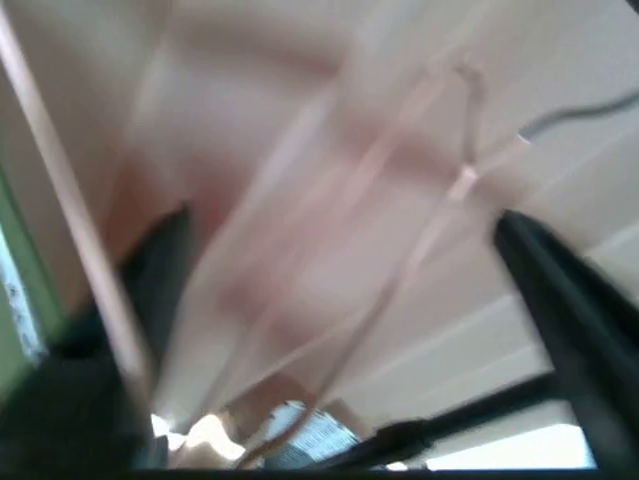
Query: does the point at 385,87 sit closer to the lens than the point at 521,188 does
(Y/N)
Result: Y
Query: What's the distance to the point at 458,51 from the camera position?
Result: 0.31 metres
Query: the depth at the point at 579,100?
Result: 0.36 metres
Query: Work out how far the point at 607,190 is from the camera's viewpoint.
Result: 0.46 metres
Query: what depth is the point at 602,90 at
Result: 0.35 metres
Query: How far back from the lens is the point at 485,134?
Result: 0.38 metres
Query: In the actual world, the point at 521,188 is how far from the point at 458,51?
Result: 0.19 metres
